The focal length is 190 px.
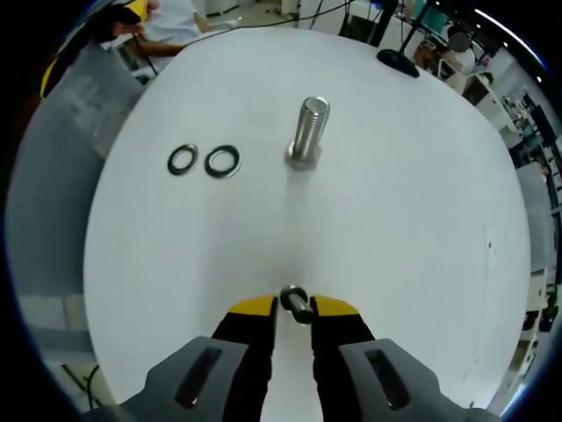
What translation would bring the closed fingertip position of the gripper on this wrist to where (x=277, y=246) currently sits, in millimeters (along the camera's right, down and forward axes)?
(-11, -37, 18)

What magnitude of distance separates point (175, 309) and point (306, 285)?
0.114 metres

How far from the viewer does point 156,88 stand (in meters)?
0.190

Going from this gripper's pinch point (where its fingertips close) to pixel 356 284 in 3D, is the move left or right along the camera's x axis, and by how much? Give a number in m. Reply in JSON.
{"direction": "right", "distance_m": 0.054}

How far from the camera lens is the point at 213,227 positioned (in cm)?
14.3

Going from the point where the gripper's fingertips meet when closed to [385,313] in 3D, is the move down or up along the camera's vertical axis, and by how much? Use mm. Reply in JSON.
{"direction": "down", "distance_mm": 26}

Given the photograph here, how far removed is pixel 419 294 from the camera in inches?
5.49

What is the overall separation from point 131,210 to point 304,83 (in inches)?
9.92

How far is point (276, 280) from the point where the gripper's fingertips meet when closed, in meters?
0.021

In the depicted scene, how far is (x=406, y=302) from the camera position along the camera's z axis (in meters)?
0.137

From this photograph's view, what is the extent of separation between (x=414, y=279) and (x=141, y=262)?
0.260m

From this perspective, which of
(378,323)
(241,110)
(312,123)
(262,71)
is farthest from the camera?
(262,71)

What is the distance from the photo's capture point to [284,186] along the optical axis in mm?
156

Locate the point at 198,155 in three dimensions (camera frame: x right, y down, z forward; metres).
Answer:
(-0.085, -0.058, 0.159)

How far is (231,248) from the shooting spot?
0.140 m

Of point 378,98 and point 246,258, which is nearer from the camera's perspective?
point 246,258

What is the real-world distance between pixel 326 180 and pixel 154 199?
16.2 cm

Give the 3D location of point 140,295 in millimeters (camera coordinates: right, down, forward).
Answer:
(-136, 75, 121)

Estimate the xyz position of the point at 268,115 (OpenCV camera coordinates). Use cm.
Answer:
(-2.0, -10.5, 17.7)

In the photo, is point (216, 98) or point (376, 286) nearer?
point (376, 286)

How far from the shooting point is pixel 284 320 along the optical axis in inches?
5.05

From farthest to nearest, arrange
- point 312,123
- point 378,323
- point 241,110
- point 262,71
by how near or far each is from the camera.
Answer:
point 262,71 → point 241,110 → point 378,323 → point 312,123

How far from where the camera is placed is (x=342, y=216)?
0.153 metres

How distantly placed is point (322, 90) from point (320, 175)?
12.7 cm

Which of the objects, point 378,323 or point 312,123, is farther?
point 378,323

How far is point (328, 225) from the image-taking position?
0.494ft

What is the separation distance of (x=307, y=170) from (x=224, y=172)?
74 mm
